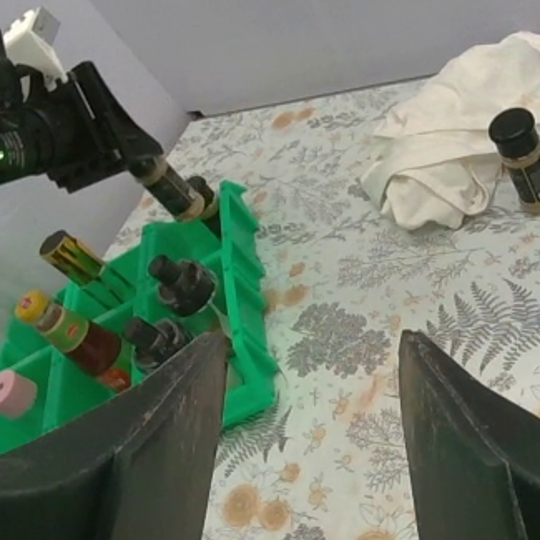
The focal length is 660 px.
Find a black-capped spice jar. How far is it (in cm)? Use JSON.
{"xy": [512, 132], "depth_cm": 57.2}
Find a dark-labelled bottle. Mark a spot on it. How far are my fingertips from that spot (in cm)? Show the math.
Where the fingertips would meet: pixel (310, 349), depth ≈ 14.9 cm
Dark-labelled bottle: pixel (80, 339), depth ≈ 65.9 cm
Forward = object depth − fingertip depth = 65.9 − 14.9 = 51.0 cm
Right of the fingertips ≈ -23.7 cm
Down from the fingertips ≈ 5.6 cm
Distance = √(forward² + right² + down²) = √(51.0² + (-23.7)² + 5.6²) = 56.5 cm
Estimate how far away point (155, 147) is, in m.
0.652
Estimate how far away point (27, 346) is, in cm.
86.7
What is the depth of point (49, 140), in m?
0.552
